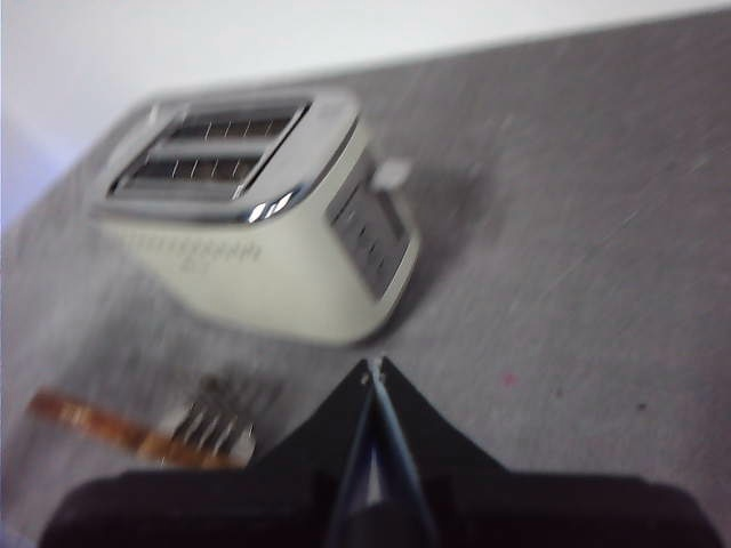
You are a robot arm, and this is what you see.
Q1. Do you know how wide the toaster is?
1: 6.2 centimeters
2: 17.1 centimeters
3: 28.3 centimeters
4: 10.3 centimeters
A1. 3

